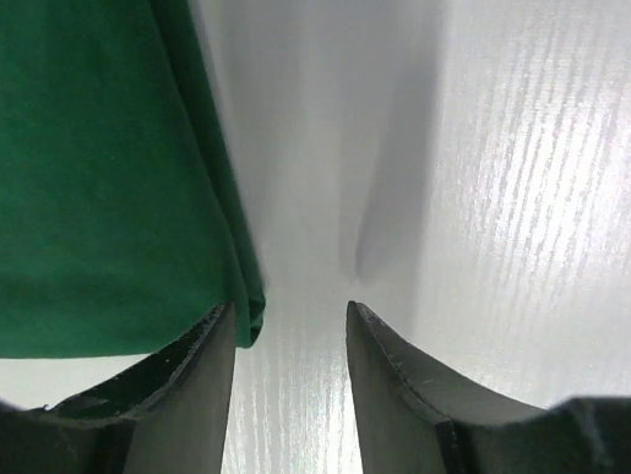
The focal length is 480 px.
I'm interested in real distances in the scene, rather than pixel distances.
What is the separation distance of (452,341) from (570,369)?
39mm

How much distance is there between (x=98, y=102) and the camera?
0.154 m

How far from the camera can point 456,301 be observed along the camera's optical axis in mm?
162

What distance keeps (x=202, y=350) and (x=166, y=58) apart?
0.298ft

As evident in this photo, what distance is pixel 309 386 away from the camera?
190 millimetres

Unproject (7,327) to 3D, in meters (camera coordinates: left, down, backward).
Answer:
(0.126, 0.037, -0.193)

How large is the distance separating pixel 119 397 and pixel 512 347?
0.131 meters

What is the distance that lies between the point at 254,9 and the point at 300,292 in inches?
3.58

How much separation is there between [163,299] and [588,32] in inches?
6.07

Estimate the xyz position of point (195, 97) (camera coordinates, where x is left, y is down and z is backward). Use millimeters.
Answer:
(37, -43, -150)

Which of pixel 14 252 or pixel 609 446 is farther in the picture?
pixel 14 252

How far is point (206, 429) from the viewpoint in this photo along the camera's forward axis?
0.339 feet

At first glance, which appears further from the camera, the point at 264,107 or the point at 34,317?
the point at 34,317

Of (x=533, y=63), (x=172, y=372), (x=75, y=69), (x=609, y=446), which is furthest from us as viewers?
(x=75, y=69)

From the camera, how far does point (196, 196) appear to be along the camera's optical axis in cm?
16.0

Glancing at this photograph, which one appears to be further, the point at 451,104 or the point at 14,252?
the point at 14,252

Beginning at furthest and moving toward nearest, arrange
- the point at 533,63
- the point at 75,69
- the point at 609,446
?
the point at 75,69 → the point at 533,63 → the point at 609,446

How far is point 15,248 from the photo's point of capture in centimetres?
17.9

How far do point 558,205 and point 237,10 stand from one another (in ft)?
0.352

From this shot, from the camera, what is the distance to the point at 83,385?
217 mm

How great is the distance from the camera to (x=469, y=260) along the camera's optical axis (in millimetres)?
156

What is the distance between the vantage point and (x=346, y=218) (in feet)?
0.520

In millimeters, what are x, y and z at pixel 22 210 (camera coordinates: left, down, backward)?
(106, -10, -172)
